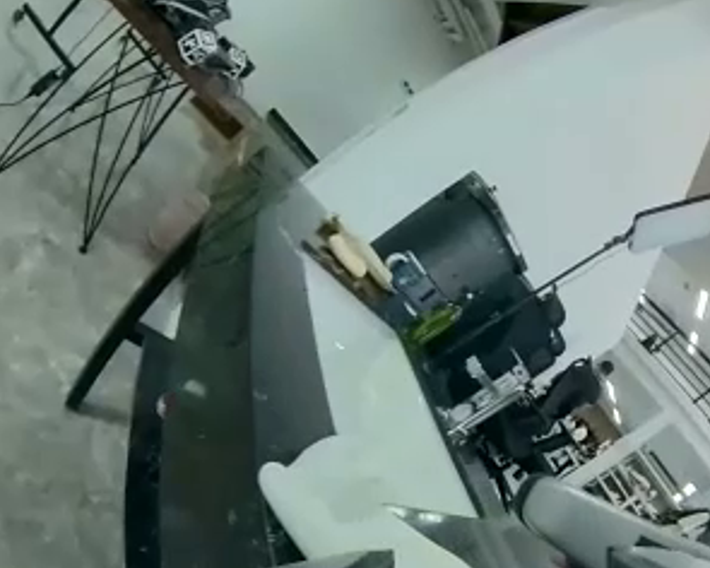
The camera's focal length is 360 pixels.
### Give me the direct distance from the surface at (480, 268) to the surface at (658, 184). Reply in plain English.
Around 194 cm.

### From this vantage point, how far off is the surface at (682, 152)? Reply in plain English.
Roughly 212 cm from the viewpoint.

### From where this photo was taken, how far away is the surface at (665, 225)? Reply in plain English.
Approximately 112 cm.

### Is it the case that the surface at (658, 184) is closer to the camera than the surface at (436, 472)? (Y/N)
N

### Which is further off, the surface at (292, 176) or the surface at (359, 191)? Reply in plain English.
The surface at (359, 191), I'd say.

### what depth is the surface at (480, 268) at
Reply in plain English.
Maybe 169 cm.

